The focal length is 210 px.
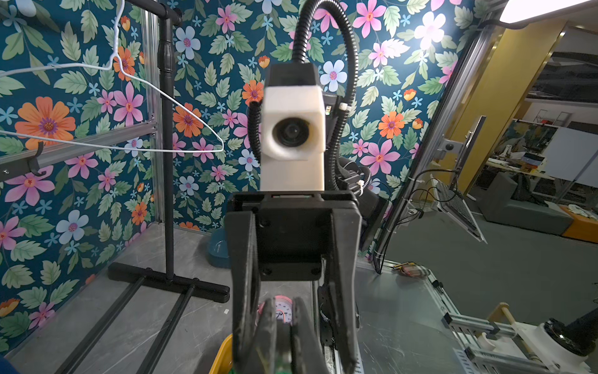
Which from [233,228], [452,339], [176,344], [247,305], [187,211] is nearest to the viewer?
[247,305]

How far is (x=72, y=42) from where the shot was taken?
48.3 centimetres

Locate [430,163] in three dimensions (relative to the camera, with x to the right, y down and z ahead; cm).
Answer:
(50.3, -8.5, 84.4)

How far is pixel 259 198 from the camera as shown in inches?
6.85

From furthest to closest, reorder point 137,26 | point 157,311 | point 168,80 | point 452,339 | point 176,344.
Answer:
point 452,339
point 137,26
point 157,311
point 176,344
point 168,80

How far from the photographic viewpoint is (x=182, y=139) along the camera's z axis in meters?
0.867

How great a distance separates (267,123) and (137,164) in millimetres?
907

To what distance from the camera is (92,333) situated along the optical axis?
19.94 inches

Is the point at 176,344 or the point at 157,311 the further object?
the point at 157,311

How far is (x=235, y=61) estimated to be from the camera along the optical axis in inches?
29.47

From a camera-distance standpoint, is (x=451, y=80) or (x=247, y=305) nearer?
(x=247, y=305)

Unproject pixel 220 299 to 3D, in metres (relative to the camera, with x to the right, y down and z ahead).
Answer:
(-0.255, 0.342, 0.670)

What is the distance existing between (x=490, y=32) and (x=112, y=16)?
1.114 m

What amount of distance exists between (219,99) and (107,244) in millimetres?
628

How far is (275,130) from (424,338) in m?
0.944

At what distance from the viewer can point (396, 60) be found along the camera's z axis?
29.02 inches

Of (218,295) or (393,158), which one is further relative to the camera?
(393,158)

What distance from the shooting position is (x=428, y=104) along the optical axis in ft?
2.593

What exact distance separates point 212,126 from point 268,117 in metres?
0.826

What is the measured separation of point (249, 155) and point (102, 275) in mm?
628

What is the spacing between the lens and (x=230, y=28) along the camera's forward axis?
28.07 inches

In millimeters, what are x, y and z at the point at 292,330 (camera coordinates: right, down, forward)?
(-2, 46, 72)

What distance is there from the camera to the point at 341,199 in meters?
0.178
